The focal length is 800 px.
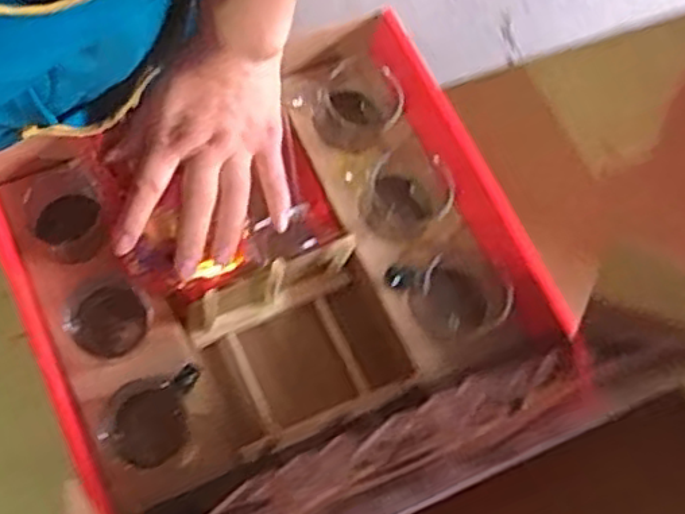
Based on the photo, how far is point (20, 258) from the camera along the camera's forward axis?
553 millimetres

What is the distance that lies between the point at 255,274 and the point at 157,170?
121 millimetres

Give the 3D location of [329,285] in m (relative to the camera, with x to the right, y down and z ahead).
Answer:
(-0.014, 0.022, 0.637)

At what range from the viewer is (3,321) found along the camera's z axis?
0.61m

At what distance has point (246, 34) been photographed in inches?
20.29

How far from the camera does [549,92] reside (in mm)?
752

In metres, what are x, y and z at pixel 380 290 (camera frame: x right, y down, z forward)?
(0.024, 0.024, 0.612)

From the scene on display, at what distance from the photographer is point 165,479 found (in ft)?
1.76

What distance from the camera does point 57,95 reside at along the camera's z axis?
1.569 feet

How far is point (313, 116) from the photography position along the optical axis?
0.64m

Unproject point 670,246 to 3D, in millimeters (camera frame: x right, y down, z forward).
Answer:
(276, -11, 764)

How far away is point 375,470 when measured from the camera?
1.453 feet

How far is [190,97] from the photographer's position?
21.11 inches

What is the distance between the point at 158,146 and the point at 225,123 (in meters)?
0.05

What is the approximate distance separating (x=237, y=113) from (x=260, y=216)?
0.282 feet
